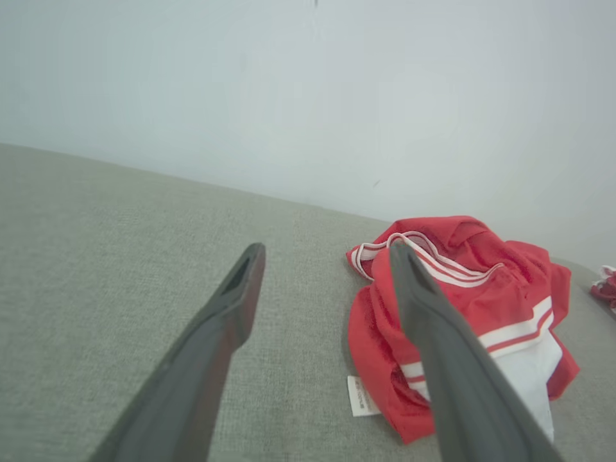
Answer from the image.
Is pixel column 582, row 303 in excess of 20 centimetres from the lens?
yes

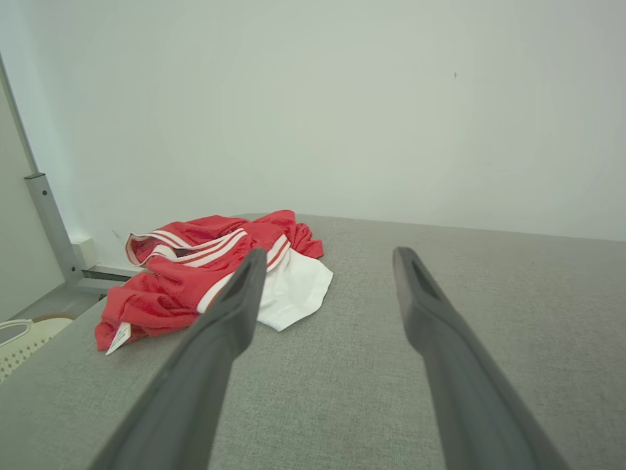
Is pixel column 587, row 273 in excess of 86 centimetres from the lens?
no

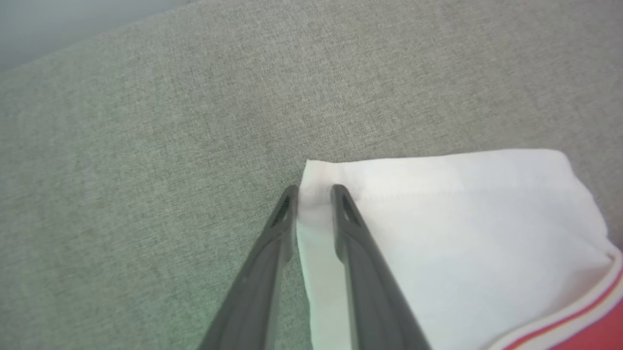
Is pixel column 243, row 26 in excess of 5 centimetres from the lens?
yes

